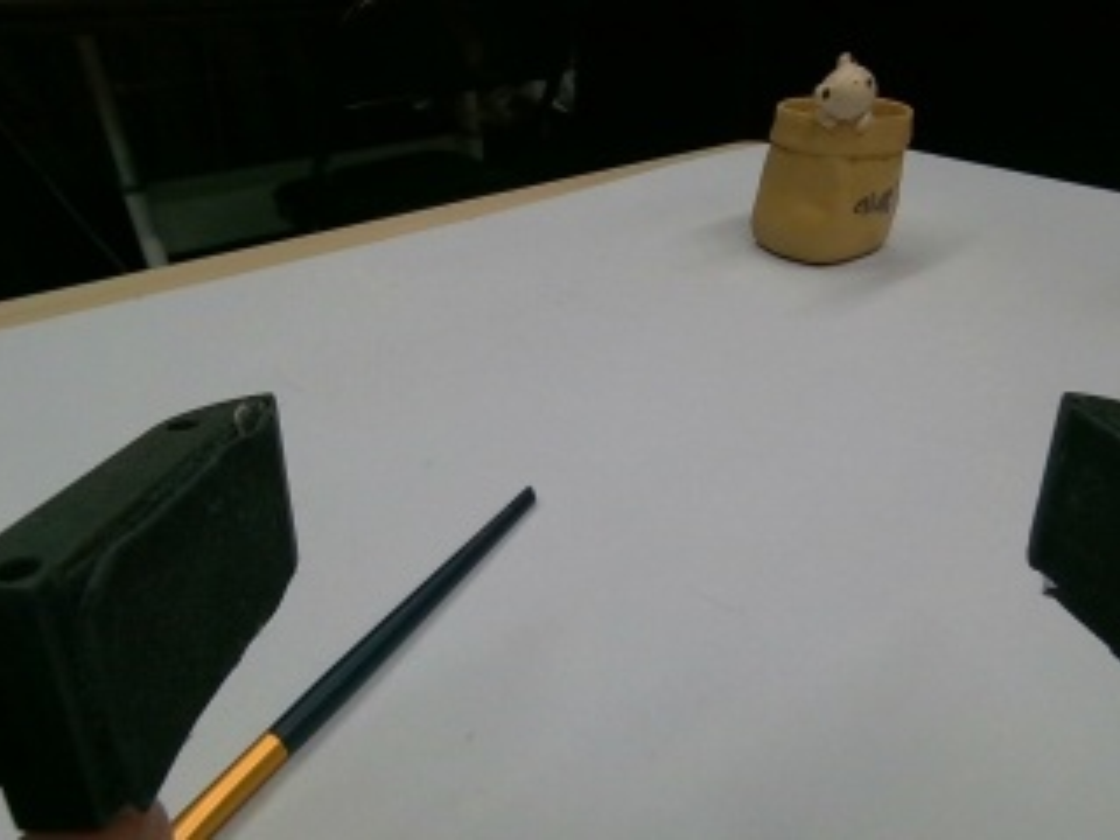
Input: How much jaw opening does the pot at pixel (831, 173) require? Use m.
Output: 0.073 m
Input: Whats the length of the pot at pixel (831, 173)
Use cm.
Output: 10.3 cm
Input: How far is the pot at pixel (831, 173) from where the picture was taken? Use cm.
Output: 40.0 cm
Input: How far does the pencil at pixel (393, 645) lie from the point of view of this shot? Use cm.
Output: 19.8 cm
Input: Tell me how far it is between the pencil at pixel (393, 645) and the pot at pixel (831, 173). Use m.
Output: 0.327 m
